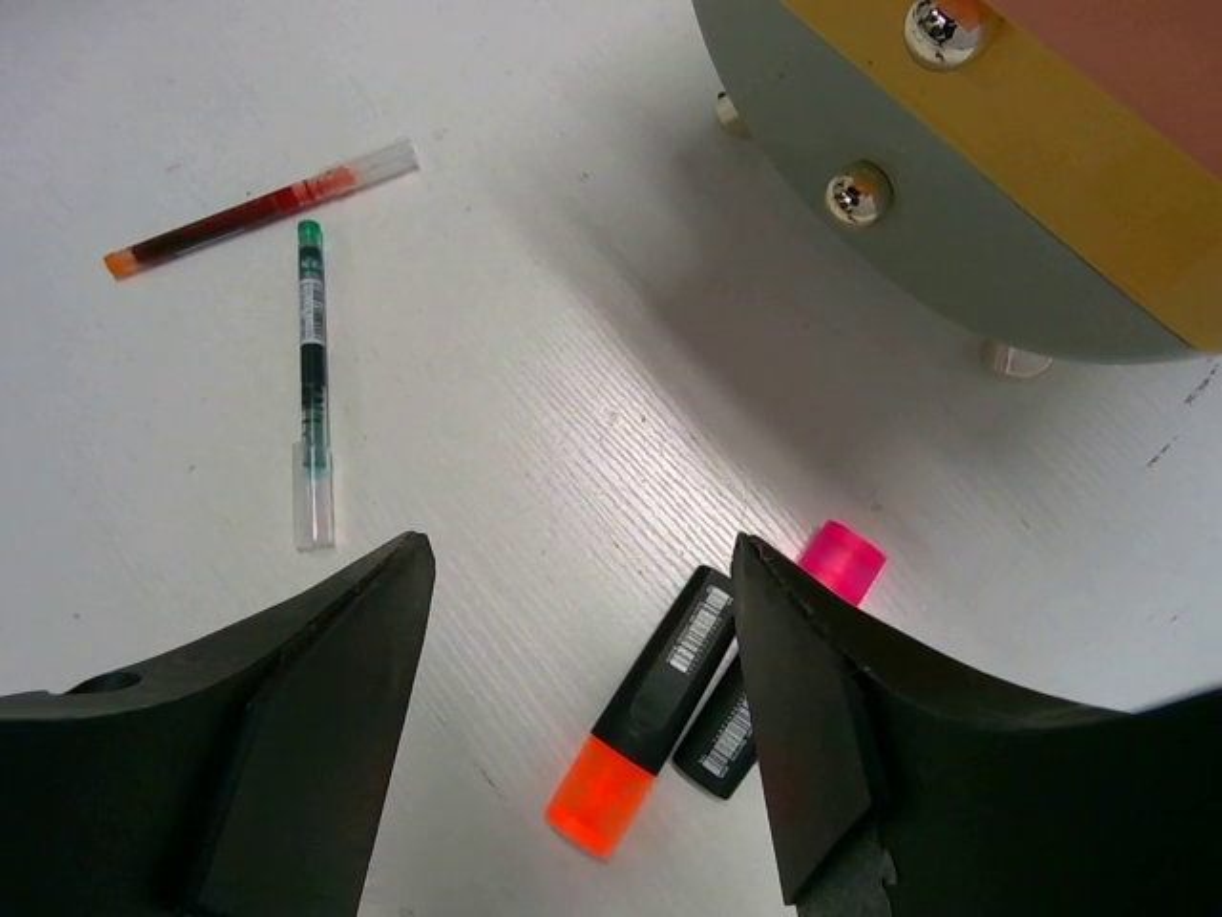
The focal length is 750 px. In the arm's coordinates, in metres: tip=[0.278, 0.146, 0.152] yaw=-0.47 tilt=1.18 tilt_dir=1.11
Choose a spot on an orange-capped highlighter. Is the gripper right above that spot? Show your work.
Orange-capped highlighter: at (634, 736)
Spot straight below the gripper: (600, 619)
Offset right in the picture ≈ 0.013 m
Offset up in the picture ≈ -0.042 m
Picture right, in the arm's axes = (cos(yaw), sin(yaw)) = (cos(-0.47), sin(-0.47)) = (0.892, -0.453)
Picture up, in the arm's axes = (-sin(yaw), cos(yaw)) = (0.453, 0.892)
Move = offset right · picture right + offset up · picture up = 0.013 · (0.892, -0.453) + (-0.042) · (0.453, 0.892) = (-0.007, -0.043) m
Goal = tip + move = (0.278, 0.146) + (-0.007, -0.043) = (0.271, 0.103) m
Length of the move = √((-0.007)² + (-0.043)²) = 0.044 m
Lined up (within 0.02 m)? 0.044 ≥ 0.02, so no
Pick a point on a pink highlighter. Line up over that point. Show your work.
Pink highlighter: at (715, 753)
Spot straight below the gripper: (600, 619)
Offset right in the picture ≈ 0.041 m
Offset up in the picture ≈ -0.048 m
Picture right, in the arm's axes = (cos(yaw), sin(yaw)) = (cos(-0.47), sin(-0.47)) = (0.892, -0.453)
Picture up, in the arm's axes = (-sin(yaw), cos(yaw)) = (0.453, 0.892)
Move = offset right · picture right + offset up · picture up = 0.041 · (0.892, -0.453) + (-0.048) · (0.453, 0.892) = (0.015, -0.061) m
Goal = tip + move = (0.278, 0.146) + (0.015, -0.061) = (0.293, 0.085) m
Length of the move = √(0.015² + (-0.061)²) = 0.063 m
Lined up before the move (within 0.02 m)? 0.063 ≥ 0.02, so no
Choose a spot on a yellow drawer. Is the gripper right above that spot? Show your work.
Yellow drawer: at (1110, 186)
Spot straight below the gripper: (600, 619)
Offset right in the picture ≈ 0.131 m
Offset up in the picture ≈ 0.095 m
Picture right, in the arm's axes = (cos(yaw), sin(yaw)) = (cos(-0.47), sin(-0.47)) = (0.892, -0.453)
Picture up, in the arm's axes = (-sin(yaw), cos(yaw)) = (0.453, 0.892)
Move = offset right · picture right + offset up · picture up = 0.131 · (0.892, -0.453) + 0.095 · (0.453, 0.892) = (0.160, 0.025) m
Goal = tip + move = (0.278, 0.146) + (0.160, 0.025) = (0.438, 0.171) m
Length of the move = √(0.160² + 0.025²) = 0.162 m
Lined up (within 0.02 m)? 0.162 ≥ 0.02, so no
